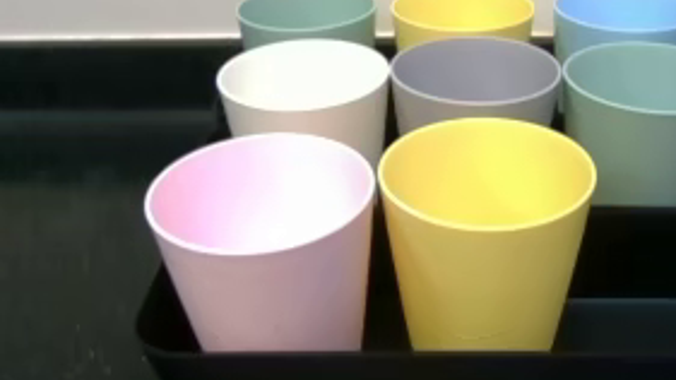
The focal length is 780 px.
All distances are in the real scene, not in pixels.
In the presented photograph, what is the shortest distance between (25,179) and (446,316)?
29.9 centimetres

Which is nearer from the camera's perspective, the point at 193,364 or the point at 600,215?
the point at 193,364

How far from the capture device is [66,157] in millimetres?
480

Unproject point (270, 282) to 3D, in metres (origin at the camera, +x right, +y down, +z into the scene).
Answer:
(-0.020, 0.029, 0.243)

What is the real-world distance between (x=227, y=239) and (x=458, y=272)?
8.9cm

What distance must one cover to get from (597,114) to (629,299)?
83 mm

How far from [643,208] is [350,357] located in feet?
0.453

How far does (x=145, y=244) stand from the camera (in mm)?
397

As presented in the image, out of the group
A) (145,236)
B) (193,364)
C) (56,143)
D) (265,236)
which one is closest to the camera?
(193,364)

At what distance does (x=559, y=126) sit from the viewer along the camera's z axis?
1.144ft

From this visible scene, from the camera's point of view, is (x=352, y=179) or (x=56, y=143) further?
(x=56, y=143)

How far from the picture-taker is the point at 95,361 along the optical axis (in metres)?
0.330

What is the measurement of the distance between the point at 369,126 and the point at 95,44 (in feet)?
0.781

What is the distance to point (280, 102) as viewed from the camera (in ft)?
1.191

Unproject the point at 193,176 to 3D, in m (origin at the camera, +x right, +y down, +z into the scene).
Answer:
(-0.049, -0.004, 0.278)

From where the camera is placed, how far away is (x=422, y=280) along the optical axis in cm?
25.3

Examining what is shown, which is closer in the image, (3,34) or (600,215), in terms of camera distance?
(600,215)

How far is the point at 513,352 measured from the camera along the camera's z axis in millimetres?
249

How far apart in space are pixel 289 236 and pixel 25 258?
0.550ft

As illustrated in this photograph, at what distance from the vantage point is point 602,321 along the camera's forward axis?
1.044 feet

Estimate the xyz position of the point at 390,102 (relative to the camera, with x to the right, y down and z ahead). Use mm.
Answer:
(26, -41, 368)

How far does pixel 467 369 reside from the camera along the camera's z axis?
0.256 metres

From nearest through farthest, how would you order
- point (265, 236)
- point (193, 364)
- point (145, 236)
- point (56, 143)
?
point (193, 364) < point (265, 236) < point (145, 236) < point (56, 143)
